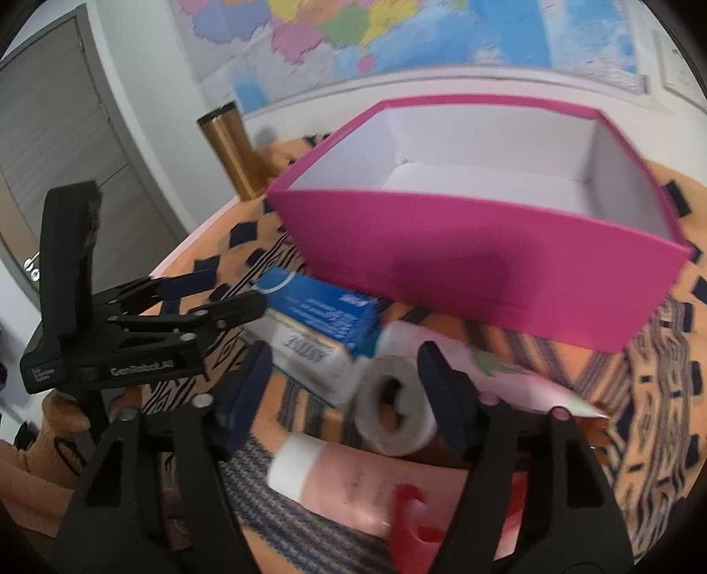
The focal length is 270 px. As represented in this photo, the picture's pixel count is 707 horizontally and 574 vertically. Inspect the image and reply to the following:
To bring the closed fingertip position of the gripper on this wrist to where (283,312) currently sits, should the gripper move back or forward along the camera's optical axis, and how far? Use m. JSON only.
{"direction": "forward", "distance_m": 0.057}

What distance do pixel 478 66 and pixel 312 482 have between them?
1.446ft

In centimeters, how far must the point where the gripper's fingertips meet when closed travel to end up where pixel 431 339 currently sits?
5.6

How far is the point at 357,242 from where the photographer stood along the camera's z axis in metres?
0.185

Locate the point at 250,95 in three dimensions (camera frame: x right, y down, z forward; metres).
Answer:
(-0.205, -0.406, 0.483)

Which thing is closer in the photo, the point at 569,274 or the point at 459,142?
the point at 569,274

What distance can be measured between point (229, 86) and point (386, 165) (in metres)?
0.470

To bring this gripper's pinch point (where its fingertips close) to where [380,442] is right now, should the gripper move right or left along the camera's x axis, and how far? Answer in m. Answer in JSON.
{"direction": "right", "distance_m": 0.020}

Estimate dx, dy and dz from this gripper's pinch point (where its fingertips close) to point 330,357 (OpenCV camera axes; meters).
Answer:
(-0.008, 0.009, 0.020)

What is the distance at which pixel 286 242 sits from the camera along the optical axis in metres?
0.333

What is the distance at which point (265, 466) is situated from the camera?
5.79 inches

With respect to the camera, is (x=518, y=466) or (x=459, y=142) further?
(x=459, y=142)

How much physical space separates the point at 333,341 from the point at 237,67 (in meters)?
0.614

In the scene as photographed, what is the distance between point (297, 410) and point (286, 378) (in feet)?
0.100

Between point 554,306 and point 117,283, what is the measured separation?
1.567 meters

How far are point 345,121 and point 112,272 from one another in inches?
51.97

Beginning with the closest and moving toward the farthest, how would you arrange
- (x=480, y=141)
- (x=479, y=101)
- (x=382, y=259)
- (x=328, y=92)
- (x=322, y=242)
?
(x=382, y=259)
(x=322, y=242)
(x=479, y=101)
(x=480, y=141)
(x=328, y=92)

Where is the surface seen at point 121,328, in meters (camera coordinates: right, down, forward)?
(-0.121, 0.028, 0.110)

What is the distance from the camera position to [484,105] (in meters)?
0.240

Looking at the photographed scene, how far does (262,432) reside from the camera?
167 millimetres

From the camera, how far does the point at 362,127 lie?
284mm

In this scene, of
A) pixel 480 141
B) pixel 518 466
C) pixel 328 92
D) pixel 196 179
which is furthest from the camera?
pixel 196 179

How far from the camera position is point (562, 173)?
0.238 m

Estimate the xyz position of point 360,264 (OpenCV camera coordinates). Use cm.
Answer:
(1.4, -1.0, 20.4)

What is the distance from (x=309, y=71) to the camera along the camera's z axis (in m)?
0.374

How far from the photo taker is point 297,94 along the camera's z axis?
1.402 feet
